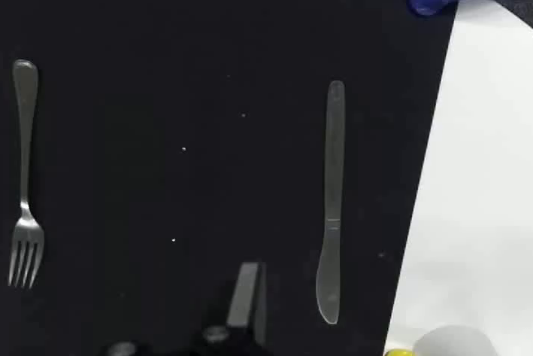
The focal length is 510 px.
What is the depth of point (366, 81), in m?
0.391
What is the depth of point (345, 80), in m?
0.390
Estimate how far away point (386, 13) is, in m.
0.374
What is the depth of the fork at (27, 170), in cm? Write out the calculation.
Actual size ≈ 18.8 cm
Edges: (25, 287), (29, 62)
Apparent size = √((29 - 25)² + (287 - 62)²) = 225 px
Depth = focal length × actual size / apparent size = 510 × 18.8 / 225 = 42.6 cm
